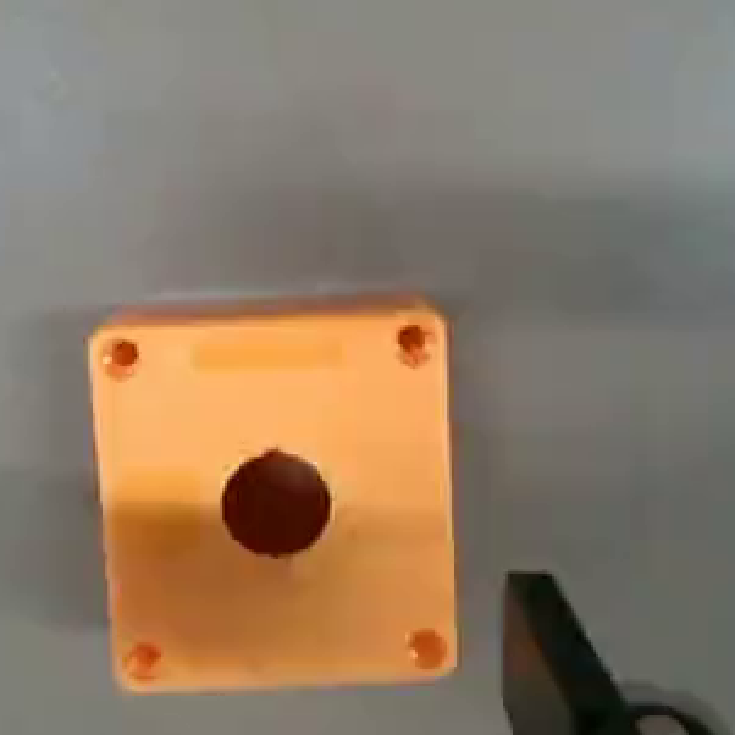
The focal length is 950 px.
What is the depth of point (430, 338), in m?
0.19
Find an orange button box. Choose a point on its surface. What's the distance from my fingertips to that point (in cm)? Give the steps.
Where the fingertips would meet: at (232, 587), depth ≈ 15.6 cm
Orange button box: at (274, 489), depth ≈ 20.3 cm
Ahead = object depth - fingertip depth = 20.3 - 15.6 = 4.7 cm
Right of the fingertips ≈ 0.7 cm
Down from the fingertips ≈ -0.6 cm
Straight-line distance = √(ahead² + right² + down²) = √(4.7² + 0.7² + (-0.6)²) = 4.8 cm
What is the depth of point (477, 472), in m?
0.22
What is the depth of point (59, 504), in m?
0.22
